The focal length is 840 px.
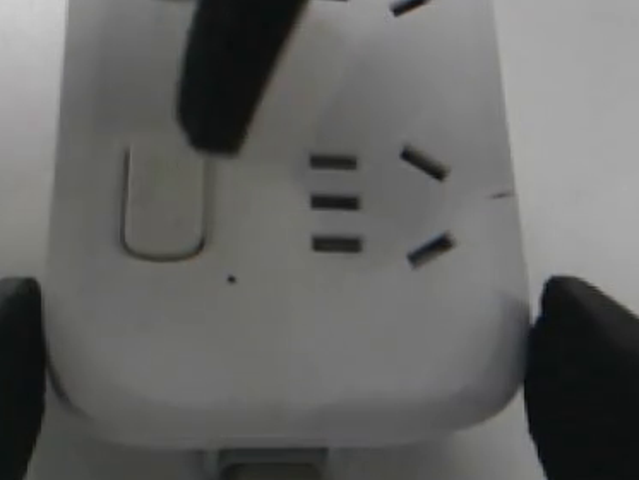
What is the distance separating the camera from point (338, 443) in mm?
113

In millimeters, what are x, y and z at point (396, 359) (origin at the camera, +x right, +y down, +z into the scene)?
(10, 15, 114)

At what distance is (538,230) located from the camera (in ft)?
0.532

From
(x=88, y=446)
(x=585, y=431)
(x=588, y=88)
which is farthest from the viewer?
(x=588, y=88)

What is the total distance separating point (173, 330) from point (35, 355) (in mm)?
20

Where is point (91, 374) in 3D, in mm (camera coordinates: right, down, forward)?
(-28, 17, 107)

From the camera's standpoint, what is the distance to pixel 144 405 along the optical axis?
10.7cm

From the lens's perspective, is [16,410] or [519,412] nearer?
[16,410]

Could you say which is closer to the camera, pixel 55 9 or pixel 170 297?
pixel 170 297

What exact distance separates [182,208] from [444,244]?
0.037 m

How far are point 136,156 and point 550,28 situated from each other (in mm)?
101

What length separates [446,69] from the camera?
12.6 centimetres

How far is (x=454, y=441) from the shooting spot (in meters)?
0.148

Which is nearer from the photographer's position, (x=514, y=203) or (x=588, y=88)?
(x=514, y=203)

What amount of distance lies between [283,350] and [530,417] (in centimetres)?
3.8

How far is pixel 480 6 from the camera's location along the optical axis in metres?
0.130

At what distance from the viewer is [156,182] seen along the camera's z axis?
0.372 feet

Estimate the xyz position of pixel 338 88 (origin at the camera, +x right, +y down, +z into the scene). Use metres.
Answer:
(0.003, -0.022, 0.122)

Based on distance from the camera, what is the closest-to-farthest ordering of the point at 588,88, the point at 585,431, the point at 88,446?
1. the point at 585,431
2. the point at 88,446
3. the point at 588,88

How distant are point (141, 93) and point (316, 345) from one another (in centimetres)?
4.2

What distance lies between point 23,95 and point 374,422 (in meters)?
0.084

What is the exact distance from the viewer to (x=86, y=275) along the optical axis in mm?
109

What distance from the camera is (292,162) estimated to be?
118 millimetres
